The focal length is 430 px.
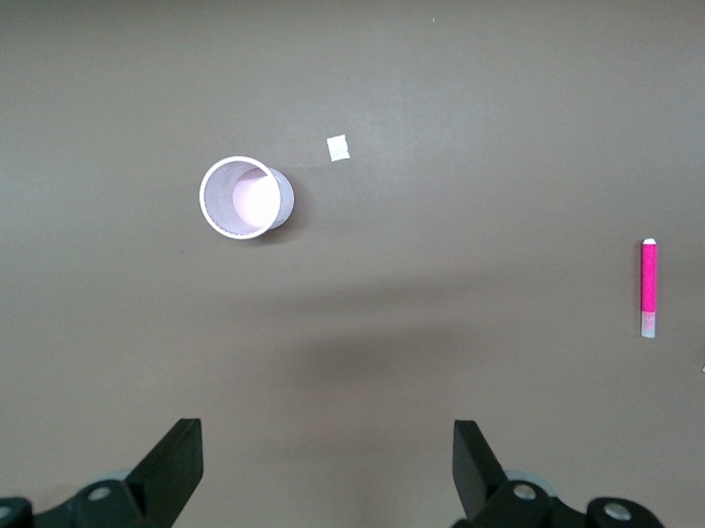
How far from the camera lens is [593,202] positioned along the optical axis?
0.546m

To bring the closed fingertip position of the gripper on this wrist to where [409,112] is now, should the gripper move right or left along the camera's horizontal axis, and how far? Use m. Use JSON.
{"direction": "right", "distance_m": 0.078}

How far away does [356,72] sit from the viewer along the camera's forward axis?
1.748ft

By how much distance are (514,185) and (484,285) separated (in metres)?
0.136

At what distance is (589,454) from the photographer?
60.6cm

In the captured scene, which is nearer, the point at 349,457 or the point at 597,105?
the point at 597,105

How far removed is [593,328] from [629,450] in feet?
0.631

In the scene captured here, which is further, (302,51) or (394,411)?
(394,411)

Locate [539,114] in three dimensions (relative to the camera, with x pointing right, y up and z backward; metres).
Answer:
(0.229, 0.193, -0.531)

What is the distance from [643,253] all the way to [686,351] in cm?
15.3

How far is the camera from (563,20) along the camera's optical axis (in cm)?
51.1

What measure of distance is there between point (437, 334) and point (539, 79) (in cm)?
35.0

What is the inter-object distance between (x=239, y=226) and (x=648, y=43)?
544mm

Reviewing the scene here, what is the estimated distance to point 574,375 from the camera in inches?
23.12

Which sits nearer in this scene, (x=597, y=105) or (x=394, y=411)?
(x=597, y=105)

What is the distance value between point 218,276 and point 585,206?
0.495 metres

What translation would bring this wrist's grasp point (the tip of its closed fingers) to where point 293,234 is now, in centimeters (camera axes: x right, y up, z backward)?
(-7.3, 10.8, -40.9)

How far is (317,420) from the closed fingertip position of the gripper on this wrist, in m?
0.482

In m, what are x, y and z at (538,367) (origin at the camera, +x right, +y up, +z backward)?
(0.252, -0.137, -0.588)

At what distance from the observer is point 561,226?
55.3 centimetres

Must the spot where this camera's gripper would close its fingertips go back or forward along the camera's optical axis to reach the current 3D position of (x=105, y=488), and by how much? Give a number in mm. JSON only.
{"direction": "back", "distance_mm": 61}

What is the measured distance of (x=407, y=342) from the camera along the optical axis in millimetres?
591

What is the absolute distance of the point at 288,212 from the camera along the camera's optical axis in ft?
1.815

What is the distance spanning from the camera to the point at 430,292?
57.7 centimetres

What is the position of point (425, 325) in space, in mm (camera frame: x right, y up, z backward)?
(96, -77, -585)
